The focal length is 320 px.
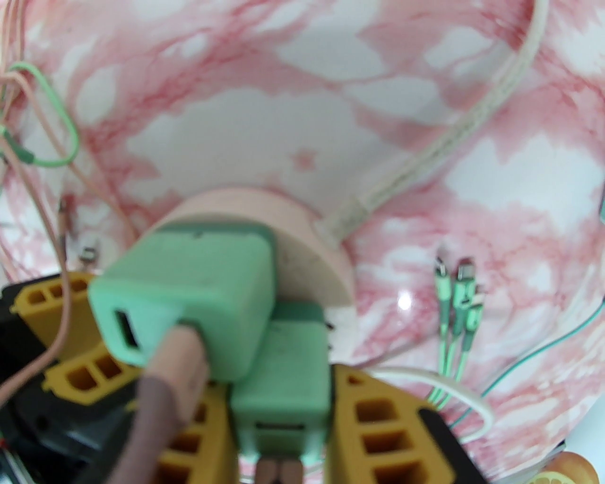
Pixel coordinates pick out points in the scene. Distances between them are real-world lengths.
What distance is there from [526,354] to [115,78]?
0.921ft

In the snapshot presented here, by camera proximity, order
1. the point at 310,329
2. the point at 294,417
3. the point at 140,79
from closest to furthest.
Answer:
the point at 294,417 → the point at 310,329 → the point at 140,79

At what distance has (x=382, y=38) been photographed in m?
0.097

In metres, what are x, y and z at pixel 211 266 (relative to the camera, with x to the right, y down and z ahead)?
(-0.017, 0.009, 0.071)

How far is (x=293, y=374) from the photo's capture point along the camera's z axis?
0.239 ft

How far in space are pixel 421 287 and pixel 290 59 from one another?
112 millimetres

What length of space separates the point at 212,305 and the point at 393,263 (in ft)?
0.307

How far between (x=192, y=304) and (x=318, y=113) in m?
0.083

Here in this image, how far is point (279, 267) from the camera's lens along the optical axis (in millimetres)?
100

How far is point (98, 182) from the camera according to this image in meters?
0.136

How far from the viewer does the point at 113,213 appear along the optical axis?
0.141 metres

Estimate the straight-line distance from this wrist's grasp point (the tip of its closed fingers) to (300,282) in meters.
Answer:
0.034

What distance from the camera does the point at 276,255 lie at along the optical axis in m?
0.098

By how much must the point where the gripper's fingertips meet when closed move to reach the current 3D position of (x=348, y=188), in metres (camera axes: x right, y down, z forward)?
(0.023, -0.065, 0.032)

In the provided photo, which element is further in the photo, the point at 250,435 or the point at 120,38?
the point at 120,38

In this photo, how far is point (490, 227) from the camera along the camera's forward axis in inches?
4.65

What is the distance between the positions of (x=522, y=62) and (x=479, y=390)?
19.7 centimetres

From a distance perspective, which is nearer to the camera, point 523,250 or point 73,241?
point 523,250

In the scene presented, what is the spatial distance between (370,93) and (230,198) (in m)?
0.064

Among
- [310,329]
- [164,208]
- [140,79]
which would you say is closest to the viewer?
[310,329]

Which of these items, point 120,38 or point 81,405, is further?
point 120,38

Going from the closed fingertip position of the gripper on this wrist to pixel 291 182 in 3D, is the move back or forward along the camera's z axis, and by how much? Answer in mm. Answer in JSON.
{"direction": "forward", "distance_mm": 34}

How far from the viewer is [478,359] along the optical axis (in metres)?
0.148

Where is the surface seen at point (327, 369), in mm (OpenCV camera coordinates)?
(12, 36, 76)

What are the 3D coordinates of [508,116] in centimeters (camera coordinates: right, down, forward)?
(9.4, -4.7, 9.8)

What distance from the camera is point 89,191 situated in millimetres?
139

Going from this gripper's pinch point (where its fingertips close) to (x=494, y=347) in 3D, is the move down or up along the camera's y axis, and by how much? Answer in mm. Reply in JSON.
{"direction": "down", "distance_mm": 21}
